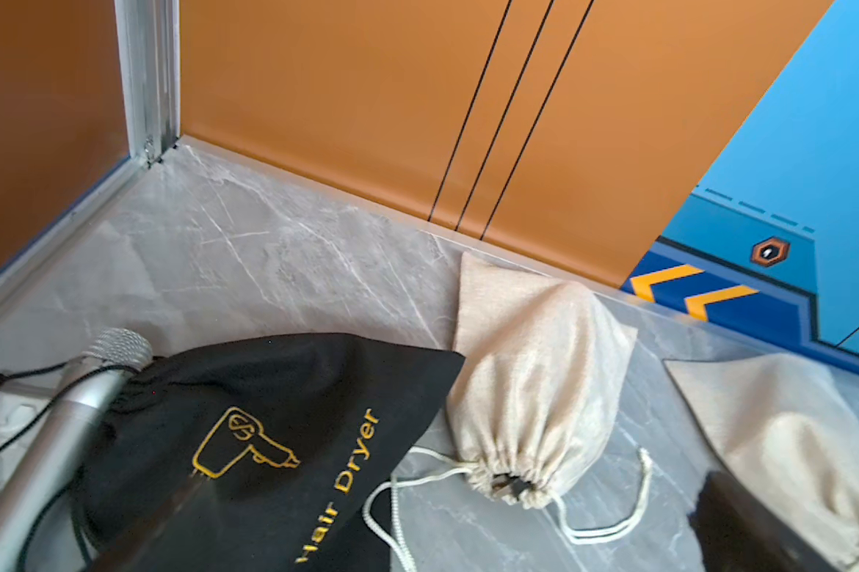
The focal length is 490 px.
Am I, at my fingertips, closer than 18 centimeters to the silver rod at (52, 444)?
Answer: No.
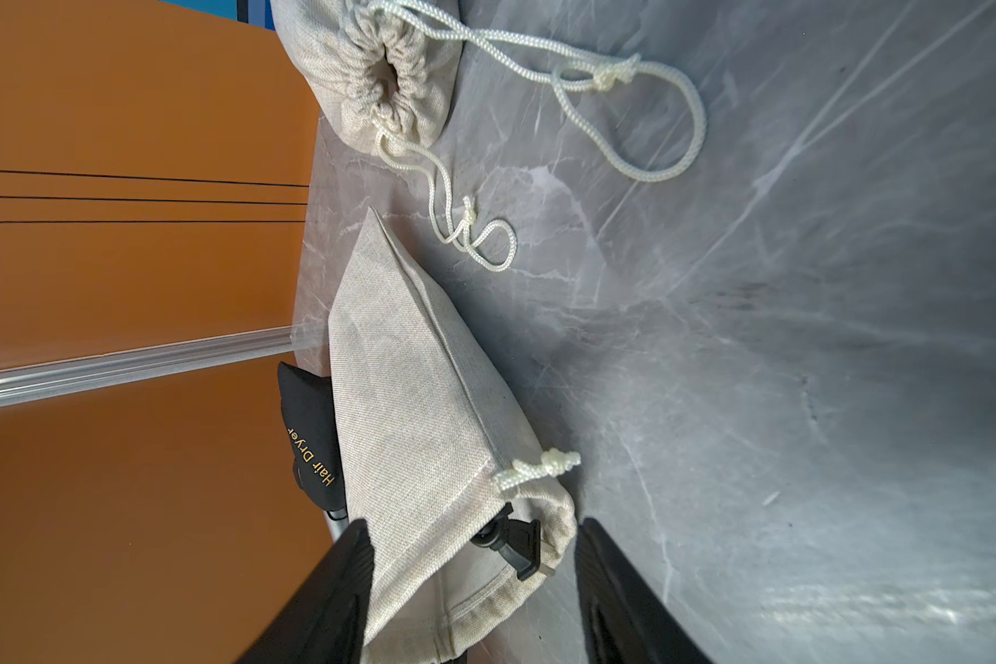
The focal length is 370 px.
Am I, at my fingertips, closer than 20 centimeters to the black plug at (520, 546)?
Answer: Yes.
